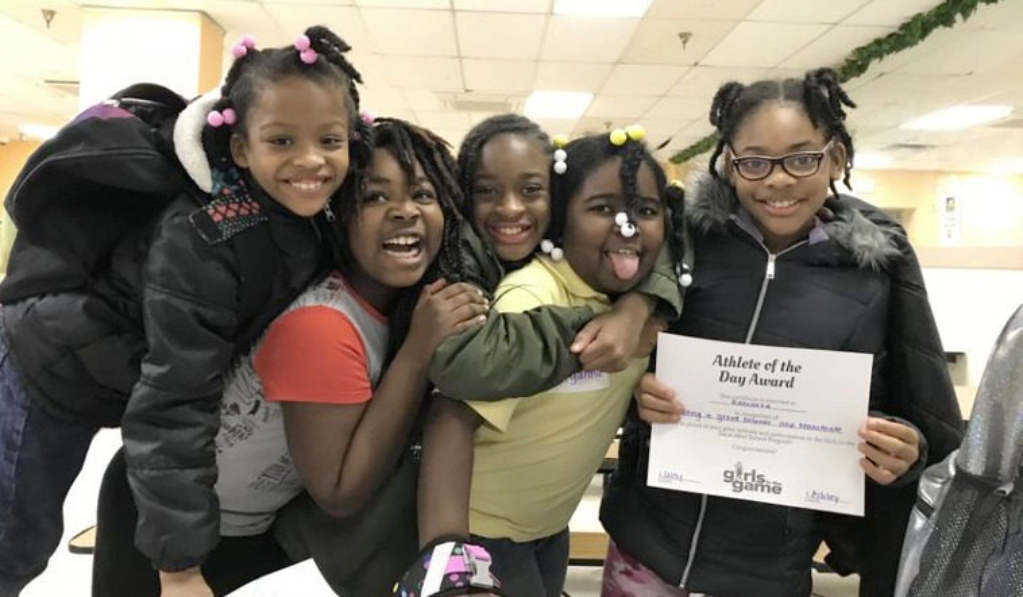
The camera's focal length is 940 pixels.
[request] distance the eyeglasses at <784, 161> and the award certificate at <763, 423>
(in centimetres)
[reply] 34.6 centimetres
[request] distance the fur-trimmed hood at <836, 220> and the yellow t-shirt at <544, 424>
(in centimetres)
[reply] 49.2 centimetres
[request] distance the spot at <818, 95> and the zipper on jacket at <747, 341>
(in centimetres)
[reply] 33.9 centimetres
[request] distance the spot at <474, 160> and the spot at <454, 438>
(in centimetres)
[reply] 41.6 centimetres
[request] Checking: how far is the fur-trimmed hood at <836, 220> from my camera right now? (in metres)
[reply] 1.293 metres
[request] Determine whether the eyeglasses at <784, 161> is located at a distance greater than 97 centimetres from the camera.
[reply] yes
